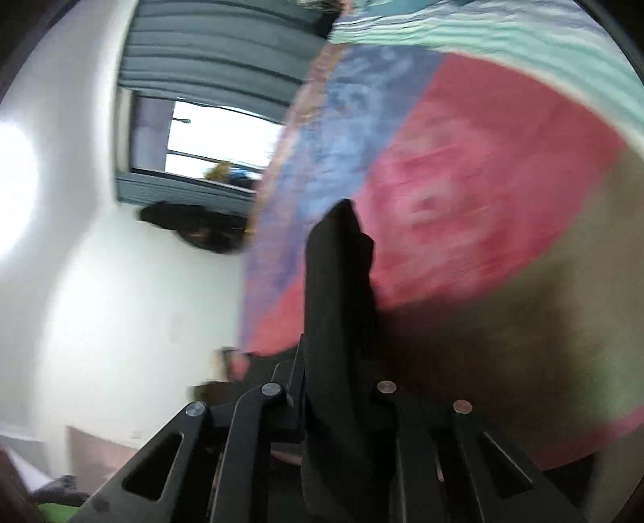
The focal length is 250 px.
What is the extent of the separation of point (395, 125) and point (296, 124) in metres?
0.881

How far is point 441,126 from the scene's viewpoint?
185mm

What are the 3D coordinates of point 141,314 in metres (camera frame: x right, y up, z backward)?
(-1.800, -0.395, -1.944)

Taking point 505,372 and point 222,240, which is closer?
point 505,372

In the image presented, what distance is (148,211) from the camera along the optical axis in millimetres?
2275

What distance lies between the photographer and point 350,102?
1.396 ft

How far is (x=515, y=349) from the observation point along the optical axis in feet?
0.332

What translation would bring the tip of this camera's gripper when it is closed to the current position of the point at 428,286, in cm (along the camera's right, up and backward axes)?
(7.7, 2.7, -4.5)

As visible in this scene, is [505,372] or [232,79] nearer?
[505,372]

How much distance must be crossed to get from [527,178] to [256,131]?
141.05 inches

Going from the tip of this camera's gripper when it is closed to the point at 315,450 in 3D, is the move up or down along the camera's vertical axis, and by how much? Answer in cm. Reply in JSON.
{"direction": "down", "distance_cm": 2.0}

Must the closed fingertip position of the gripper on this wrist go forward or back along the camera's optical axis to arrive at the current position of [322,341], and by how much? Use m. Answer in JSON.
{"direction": "back", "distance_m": 0.038}

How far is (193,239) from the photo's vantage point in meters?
2.499

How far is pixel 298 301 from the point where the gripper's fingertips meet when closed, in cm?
29.9

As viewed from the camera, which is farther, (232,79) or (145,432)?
(232,79)

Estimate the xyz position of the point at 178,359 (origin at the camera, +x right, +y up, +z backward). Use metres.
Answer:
(-1.359, -0.801, -1.928)

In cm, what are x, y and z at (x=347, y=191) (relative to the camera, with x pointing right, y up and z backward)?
(3.5, 11.9, -34.4)

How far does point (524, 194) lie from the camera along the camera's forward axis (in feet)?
0.353

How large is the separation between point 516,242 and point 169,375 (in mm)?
2459

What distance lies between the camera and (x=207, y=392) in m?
1.565

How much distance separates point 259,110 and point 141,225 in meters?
1.912

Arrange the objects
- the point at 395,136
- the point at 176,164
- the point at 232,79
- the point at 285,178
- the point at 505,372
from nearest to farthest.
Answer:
the point at 505,372 < the point at 395,136 < the point at 285,178 < the point at 232,79 < the point at 176,164

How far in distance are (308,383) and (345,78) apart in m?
0.698

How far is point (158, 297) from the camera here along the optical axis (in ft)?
6.987

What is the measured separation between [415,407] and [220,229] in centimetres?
283.6

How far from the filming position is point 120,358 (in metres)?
1.620

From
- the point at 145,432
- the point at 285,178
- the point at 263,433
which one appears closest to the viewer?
the point at 263,433
